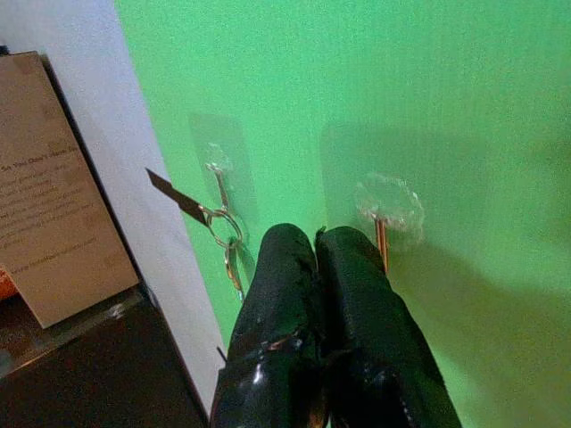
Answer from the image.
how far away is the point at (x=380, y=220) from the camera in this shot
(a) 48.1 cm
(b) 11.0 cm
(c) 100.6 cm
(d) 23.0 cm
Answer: (b) 11.0 cm
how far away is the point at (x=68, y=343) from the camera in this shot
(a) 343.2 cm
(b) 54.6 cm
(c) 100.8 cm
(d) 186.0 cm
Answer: (b) 54.6 cm
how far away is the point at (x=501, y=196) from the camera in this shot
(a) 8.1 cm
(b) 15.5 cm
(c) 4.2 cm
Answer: (a) 8.1 cm
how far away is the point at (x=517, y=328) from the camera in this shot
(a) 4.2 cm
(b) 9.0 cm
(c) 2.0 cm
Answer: (b) 9.0 cm
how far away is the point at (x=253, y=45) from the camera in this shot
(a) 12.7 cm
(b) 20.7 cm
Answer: (a) 12.7 cm
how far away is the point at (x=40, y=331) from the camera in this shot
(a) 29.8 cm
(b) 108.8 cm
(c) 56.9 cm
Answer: (c) 56.9 cm
